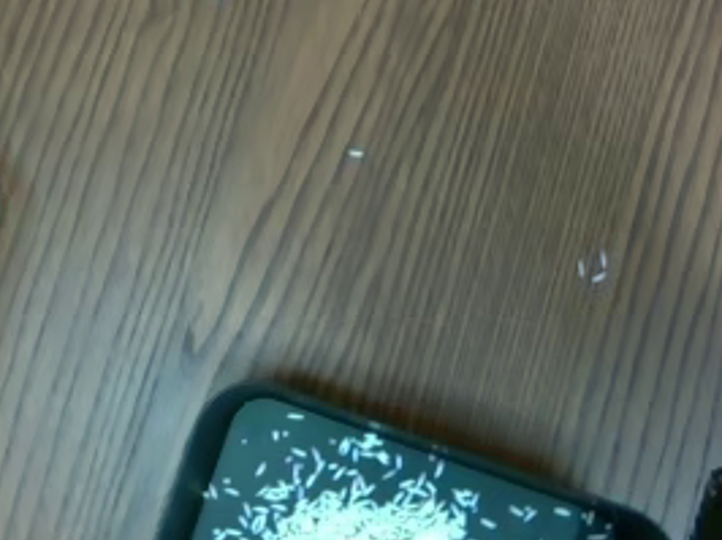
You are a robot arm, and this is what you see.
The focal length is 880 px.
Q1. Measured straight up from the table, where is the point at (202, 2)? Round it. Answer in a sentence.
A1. It's 0 cm up.

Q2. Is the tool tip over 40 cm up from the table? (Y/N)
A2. N

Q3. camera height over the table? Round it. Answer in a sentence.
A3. The camera is at 39 cm.

